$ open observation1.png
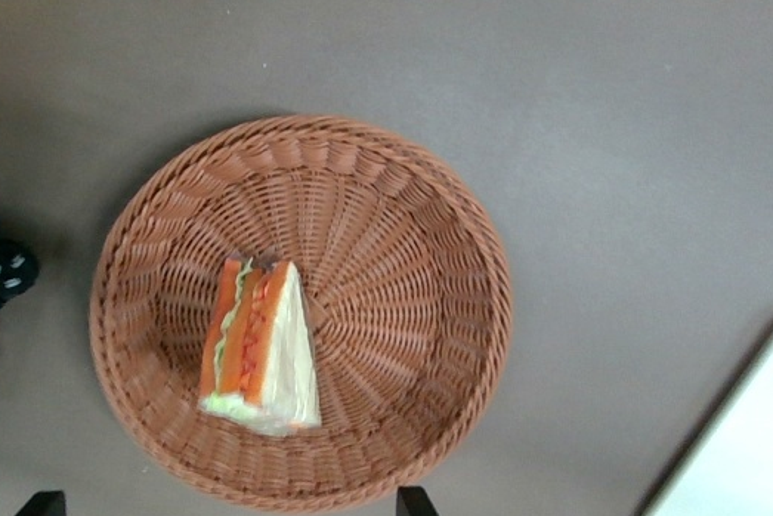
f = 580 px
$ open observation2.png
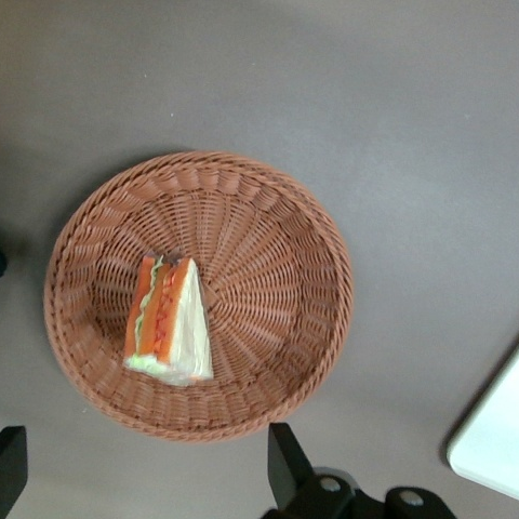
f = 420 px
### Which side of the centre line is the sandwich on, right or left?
left

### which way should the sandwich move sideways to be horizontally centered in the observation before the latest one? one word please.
right

